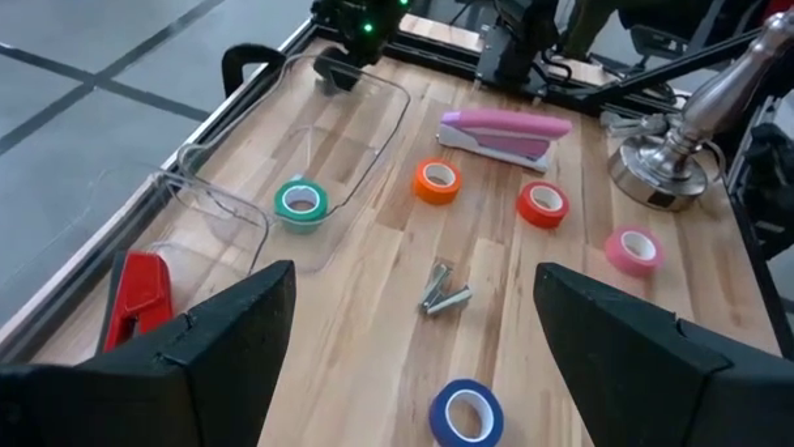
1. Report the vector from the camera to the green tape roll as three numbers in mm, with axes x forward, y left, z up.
(498, 90, 12)
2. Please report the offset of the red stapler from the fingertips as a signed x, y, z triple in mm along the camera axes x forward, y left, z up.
(251, 216, -61)
